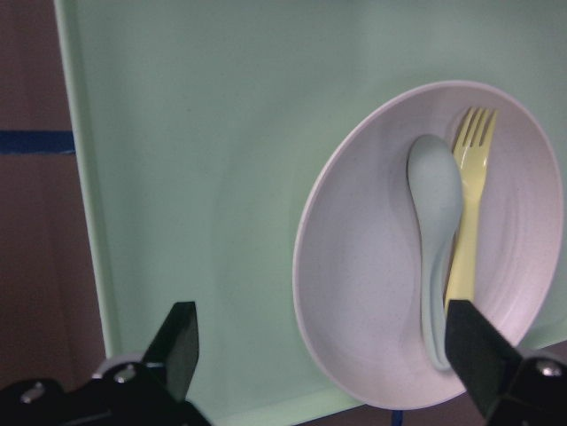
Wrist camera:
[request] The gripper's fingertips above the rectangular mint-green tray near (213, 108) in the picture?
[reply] no
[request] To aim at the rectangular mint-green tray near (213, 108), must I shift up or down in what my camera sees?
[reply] up
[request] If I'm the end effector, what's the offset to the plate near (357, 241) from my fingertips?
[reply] 26 millimeters to the right, 4 millimeters up, 86 millimeters forward
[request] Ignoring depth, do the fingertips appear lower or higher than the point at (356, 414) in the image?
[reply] higher
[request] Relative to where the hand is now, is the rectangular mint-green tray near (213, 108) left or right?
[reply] left
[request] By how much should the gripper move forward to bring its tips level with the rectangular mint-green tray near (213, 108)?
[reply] 58 millimeters
